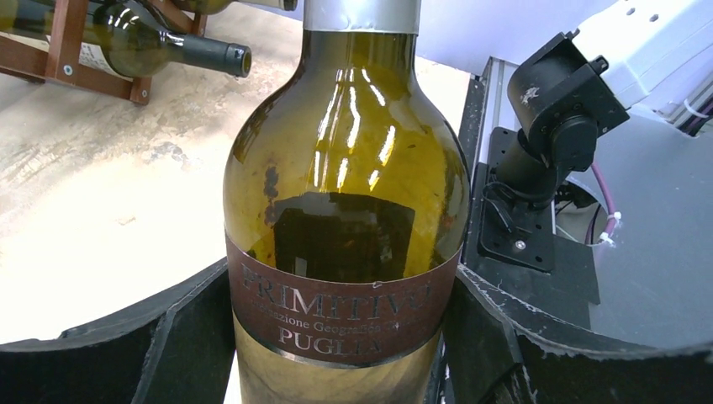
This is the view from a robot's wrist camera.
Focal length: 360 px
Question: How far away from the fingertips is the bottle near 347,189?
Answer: roughly 7.0 centimetres

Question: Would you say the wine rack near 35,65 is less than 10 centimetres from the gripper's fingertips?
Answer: nope

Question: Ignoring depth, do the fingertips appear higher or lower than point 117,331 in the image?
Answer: higher

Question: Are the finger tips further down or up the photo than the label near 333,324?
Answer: up

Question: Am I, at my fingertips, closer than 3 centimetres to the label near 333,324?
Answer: nope

